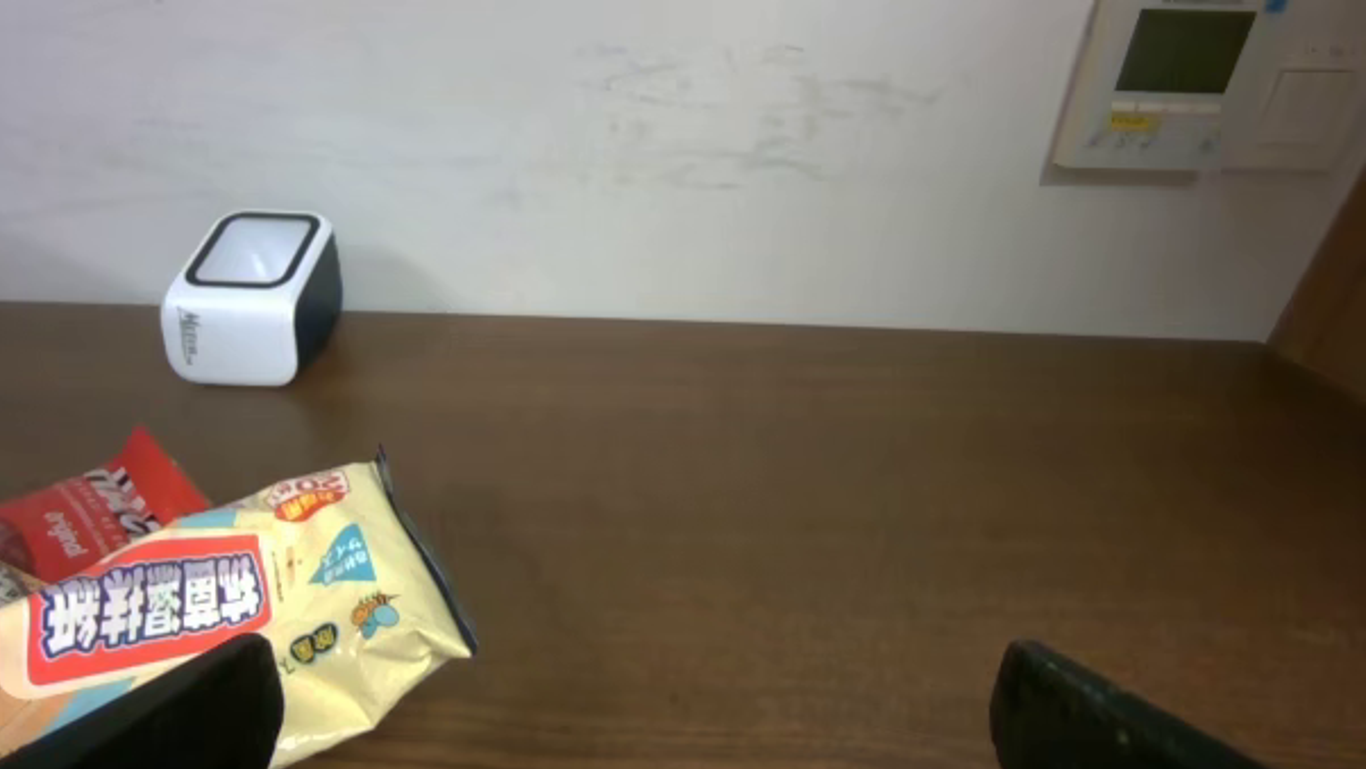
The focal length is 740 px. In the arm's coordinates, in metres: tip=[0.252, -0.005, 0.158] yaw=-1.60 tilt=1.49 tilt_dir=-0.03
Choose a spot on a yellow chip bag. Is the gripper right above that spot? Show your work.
Yellow chip bag: pixel (300, 565)
Where the gripper would land: below the image
Gap right in the image ≈ -0.130 m
Gap up in the image ≈ 0.155 m
Image right, in the arm's axes = (cos(yaw), sin(yaw)) = (cos(-1.60), sin(-1.60)) = (-0.029, -1.000)
Image up, in the arm's axes = (-sin(yaw), cos(yaw)) = (1.000, -0.029)
Move = gap right · image right + gap up · image up = -0.130 · (-0.029, -1.000) + 0.155 · (1.000, -0.029) = (0.159, 0.126) m
Target = tip + move = (0.252, -0.005) + (0.159, 0.126) = (0.411, 0.121) m
Length of the move = √(0.159² + 0.126²) = 0.203 m
Lined up (within 0.02 m)? 0.203 ≥ 0.02, so no
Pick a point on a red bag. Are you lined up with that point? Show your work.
Red bag: pixel (57, 529)
Where the gripper would land: below the image
Gap right in the image ≈ -0.246 m
Gap up in the image ≈ 0.181 m
Image right, in the arm's axes = (cos(yaw), sin(yaw)) = (cos(-1.60), sin(-1.60)) = (-0.029, -1.000)
Image up, in the arm's axes = (-sin(yaw), cos(yaw)) = (1.000, -0.029)
Move = gap right · image right + gap up · image up = -0.246 · (-0.029, -1.000) + 0.181 · (1.000, -0.029) = (0.188, 0.241) m
Target = tip + move = (0.252, -0.005) + (0.188, 0.241) = (0.440, 0.236) m
Length of the move = √(0.188² + 0.241²) = 0.306 m
Lined up (within 0.02 m)? 0.306 ≥ 0.02, so no
